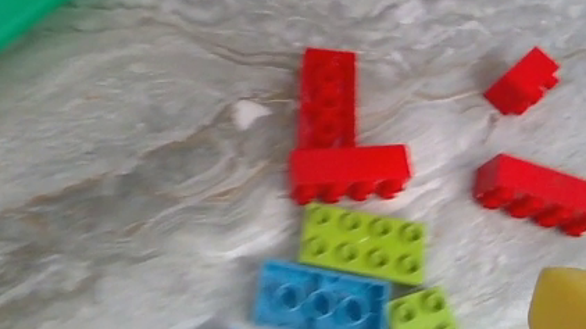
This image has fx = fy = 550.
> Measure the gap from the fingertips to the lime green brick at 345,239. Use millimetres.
200 millimetres
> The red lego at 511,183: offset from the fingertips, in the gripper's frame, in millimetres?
135 millimetres right, 95 millimetres down and 171 millimetres forward
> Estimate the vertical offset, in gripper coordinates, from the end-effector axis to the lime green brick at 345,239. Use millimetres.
118 millimetres down
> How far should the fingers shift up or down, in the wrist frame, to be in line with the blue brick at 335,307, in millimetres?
137 millimetres down
